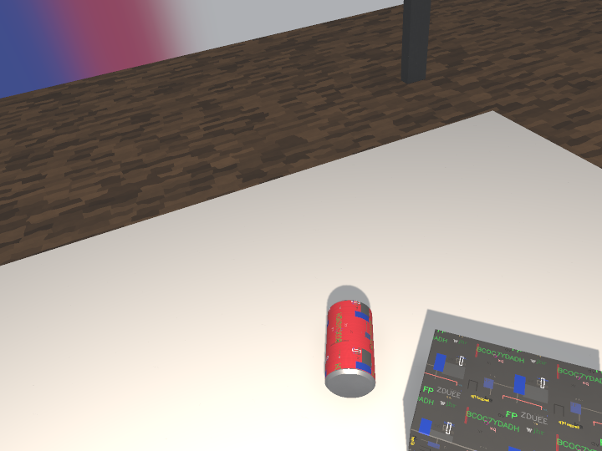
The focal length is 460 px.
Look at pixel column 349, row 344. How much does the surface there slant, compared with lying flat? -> 0 degrees.
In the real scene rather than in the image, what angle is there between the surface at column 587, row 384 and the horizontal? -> 0 degrees.
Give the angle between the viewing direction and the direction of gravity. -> 51 degrees.
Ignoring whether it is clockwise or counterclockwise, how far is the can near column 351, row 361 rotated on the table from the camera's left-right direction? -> 86 degrees.
